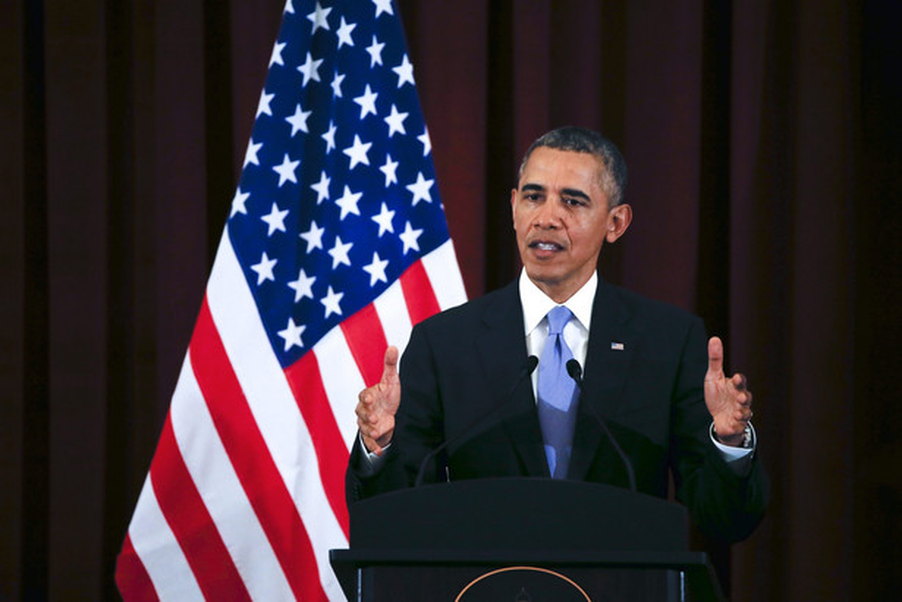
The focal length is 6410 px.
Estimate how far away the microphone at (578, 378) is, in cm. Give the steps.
Edge pixels: (569, 359), (636, 488)
Actual size across the view ~ 20.1 cm
Apparent size = sqrt((636 - 569)**2 + (488 - 359)**2) = 145 px
Distance = focal length * actual size / apparent size = 6410 * 20.1 / 145 = 888.6 cm
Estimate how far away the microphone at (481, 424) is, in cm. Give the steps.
Edge pixels: (413, 483), (537, 362)
Actual size across the view ~ 24.0 cm
Apparent size = sqrt((537 - 413)**2 + (483 - 362)**2) = 173 px
Distance = focal length * actual size / apparent size = 6410 * 24.0 / 173 = 889.2 cm
